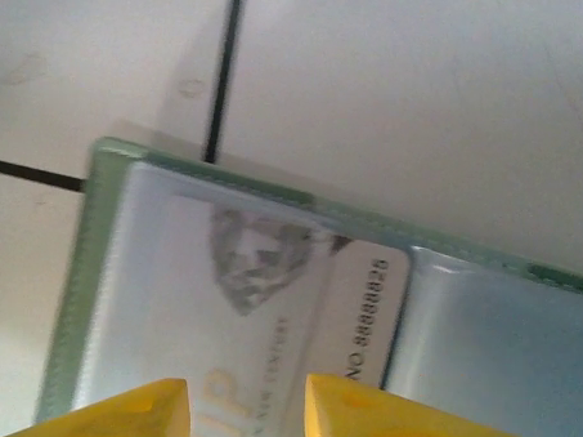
alignment offset from the tool axis to the pale credit card at [260, 276] (meters; count left and down as positive): (-0.004, -0.011)
the pale credit card at [260, 276] z distance from camera (meters): 0.111
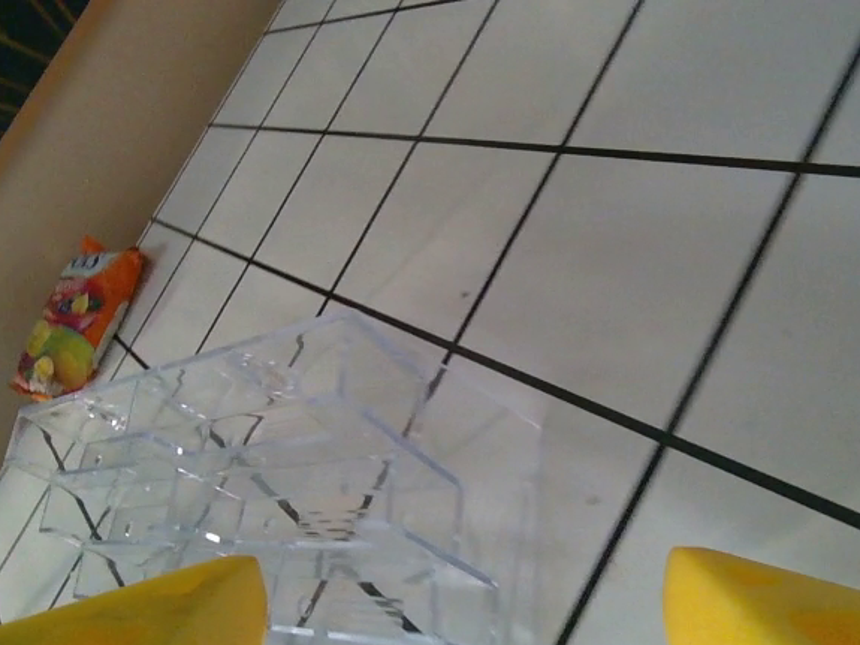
the rack at [290, 494] z distance from camera (meters): 0.278
